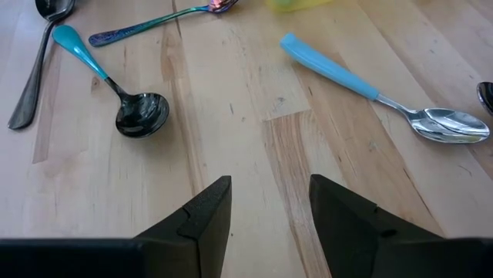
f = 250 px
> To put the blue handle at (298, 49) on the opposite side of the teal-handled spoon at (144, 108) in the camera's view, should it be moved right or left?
left
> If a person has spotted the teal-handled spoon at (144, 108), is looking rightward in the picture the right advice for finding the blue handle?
yes
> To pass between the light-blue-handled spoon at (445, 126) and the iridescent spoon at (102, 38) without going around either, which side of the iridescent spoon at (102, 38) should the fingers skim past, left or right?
right
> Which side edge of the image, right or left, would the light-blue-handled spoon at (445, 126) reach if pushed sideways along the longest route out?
left
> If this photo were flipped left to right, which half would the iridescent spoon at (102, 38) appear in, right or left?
right
